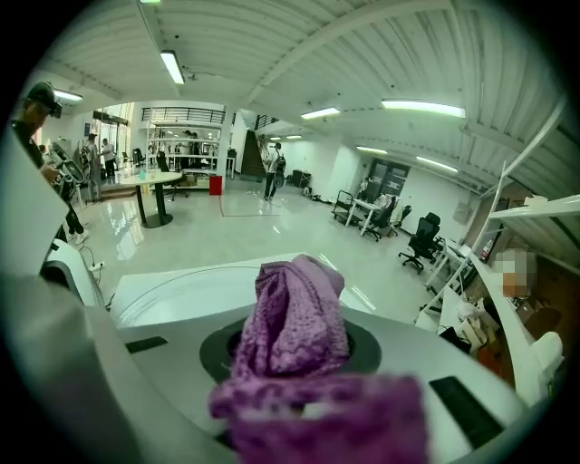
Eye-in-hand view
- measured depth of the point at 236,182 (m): 4.46
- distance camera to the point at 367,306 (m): 1.40
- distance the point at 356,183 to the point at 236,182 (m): 4.99
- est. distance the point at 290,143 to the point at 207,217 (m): 5.57
